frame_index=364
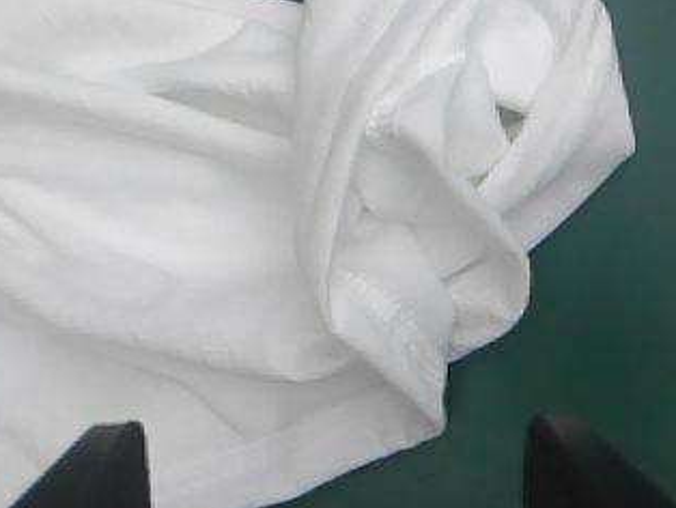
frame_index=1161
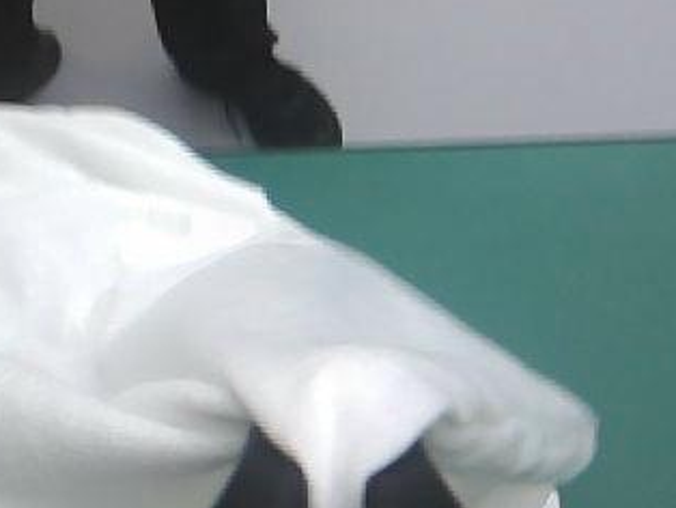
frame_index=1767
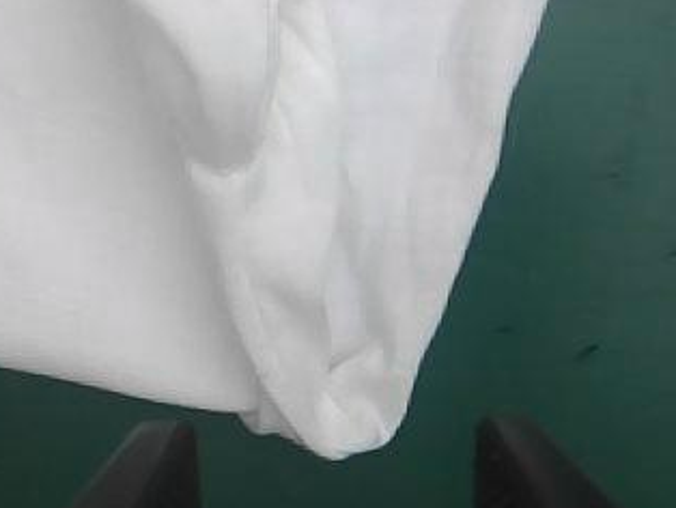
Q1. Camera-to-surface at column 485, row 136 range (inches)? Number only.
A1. 9.1

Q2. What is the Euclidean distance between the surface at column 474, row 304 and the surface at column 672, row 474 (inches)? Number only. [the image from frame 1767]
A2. 2.4

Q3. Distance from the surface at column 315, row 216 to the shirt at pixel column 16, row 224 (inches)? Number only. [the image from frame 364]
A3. 4.0

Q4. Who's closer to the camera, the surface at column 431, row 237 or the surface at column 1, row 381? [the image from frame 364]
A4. surface at column 431, row 237

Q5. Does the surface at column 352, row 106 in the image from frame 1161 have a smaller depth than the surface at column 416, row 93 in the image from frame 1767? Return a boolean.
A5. False

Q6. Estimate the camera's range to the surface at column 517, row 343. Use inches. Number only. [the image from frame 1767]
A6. 9.7

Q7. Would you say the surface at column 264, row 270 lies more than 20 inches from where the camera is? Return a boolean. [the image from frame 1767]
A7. False

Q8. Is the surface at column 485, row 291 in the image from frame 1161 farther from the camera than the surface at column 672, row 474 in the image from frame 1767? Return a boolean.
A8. True

